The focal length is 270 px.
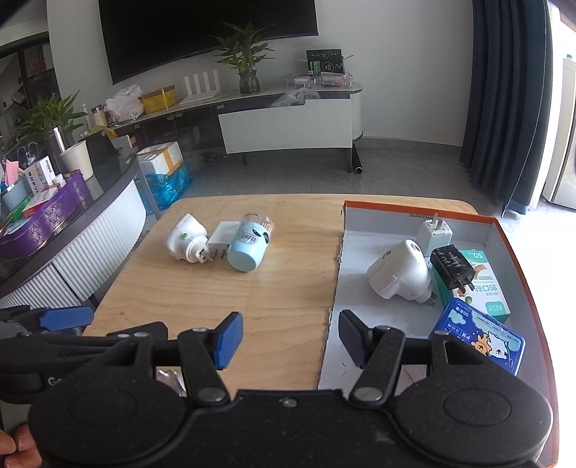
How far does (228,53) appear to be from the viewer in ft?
3.41

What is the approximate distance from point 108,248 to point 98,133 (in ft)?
1.23

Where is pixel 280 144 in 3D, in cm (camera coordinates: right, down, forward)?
(-3.8, -48.9, 114.5)

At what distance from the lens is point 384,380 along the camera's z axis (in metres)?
0.06

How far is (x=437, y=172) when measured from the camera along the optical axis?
1257mm

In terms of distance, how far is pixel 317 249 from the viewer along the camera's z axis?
35.4 centimetres

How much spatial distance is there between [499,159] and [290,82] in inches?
42.92

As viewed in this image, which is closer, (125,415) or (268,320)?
(125,415)

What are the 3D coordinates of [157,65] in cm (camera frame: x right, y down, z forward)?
(-80.8, -114.9, 120.3)

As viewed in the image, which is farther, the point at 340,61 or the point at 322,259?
the point at 340,61

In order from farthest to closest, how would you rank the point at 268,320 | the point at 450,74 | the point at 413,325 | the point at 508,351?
1. the point at 450,74
2. the point at 268,320
3. the point at 413,325
4. the point at 508,351

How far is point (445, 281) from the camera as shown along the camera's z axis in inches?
9.45

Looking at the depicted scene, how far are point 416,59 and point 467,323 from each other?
1539 millimetres

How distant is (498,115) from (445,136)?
1.792 feet

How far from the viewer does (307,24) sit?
39.95 inches

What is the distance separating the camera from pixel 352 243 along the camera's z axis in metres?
0.35

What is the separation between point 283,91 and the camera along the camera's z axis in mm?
1087
